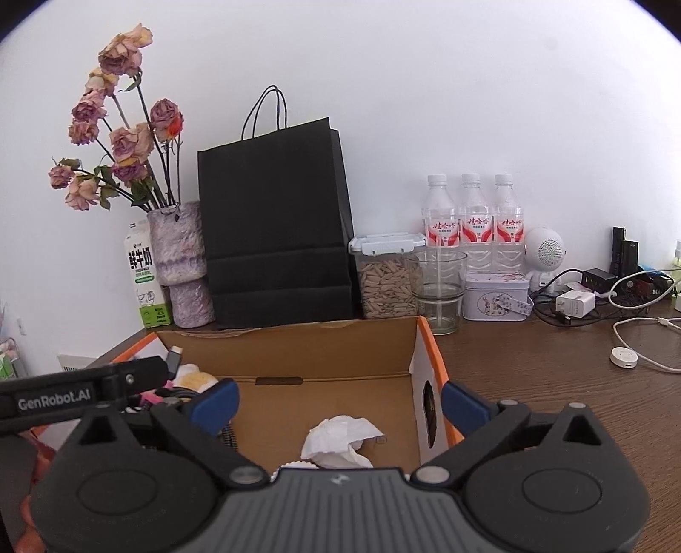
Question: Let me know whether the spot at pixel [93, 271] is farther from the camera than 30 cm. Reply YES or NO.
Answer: YES.

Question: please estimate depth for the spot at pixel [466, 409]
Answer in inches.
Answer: Roughly 4 in from the viewpoint.

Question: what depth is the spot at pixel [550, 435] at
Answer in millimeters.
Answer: I'd say 62 mm.

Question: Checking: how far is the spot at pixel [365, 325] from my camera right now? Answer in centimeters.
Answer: Estimated at 33 cm.

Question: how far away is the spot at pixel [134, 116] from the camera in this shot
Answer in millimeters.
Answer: Around 558 mm.

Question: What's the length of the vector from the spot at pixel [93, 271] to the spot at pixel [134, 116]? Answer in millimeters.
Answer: roughly 464 mm

